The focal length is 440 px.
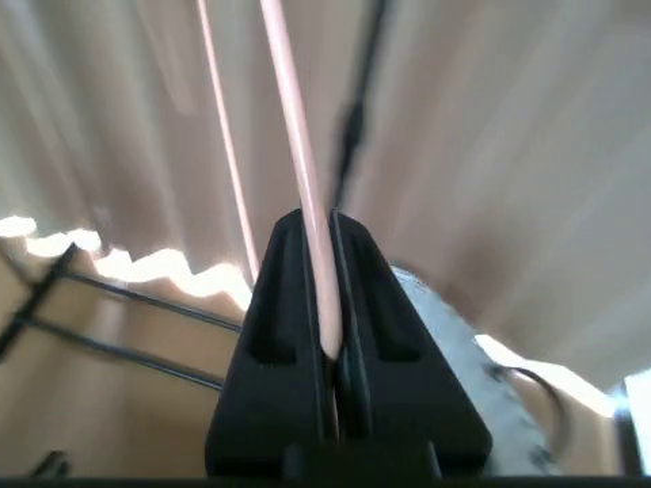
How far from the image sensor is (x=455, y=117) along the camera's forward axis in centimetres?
75.1

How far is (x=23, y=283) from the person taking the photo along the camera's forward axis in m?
1.132

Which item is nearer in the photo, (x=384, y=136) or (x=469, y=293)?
(x=384, y=136)

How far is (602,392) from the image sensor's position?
1.136 metres

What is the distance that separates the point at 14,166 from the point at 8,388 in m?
0.544

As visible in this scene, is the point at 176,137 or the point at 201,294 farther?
the point at 201,294

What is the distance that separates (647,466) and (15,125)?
1.549 m

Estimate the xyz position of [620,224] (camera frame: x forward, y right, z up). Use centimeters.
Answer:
(91.3, 57.5, 3.8)

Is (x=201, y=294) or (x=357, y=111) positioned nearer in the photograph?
(x=357, y=111)

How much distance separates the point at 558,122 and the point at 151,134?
74.0 centimetres

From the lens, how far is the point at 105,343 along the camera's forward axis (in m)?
1.081

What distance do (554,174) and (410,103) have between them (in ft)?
1.012

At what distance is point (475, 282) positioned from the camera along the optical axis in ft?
3.672

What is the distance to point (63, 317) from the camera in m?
1.100

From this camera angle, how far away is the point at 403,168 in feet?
2.819

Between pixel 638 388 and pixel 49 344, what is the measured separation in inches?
56.85

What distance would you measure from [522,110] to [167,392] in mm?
956

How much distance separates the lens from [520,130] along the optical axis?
0.763 metres

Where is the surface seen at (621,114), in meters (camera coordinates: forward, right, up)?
(0.719, 0.456, 0.200)

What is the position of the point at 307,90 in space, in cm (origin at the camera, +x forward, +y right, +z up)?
(73.4, -3.2, 25.6)

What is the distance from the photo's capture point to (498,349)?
1.216 metres
